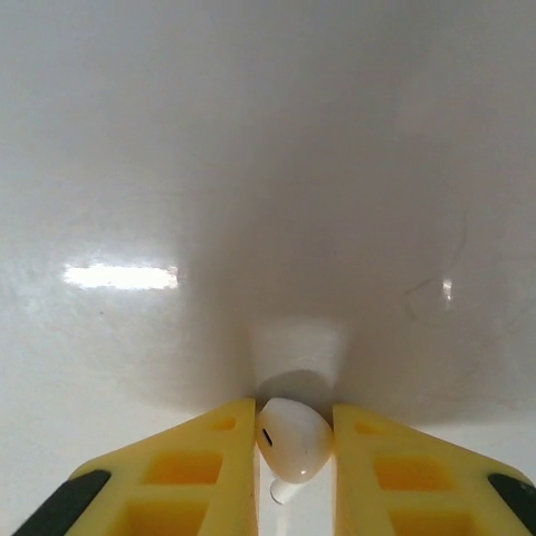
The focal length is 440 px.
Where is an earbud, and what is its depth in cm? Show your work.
Location: (295, 438)
Opposite edges: (256, 417), (314, 475)
Size in pixels = sqrt((314 - 256)^2 + (475 - 417)^2) = 82 px
Actual size: about 1.6 cm
Depth = focal length * actual size / size in pixels = 440 * 1.6 / 82 = 8.6 cm
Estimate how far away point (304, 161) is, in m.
0.065
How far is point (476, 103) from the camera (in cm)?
6.0
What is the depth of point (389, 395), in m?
0.090
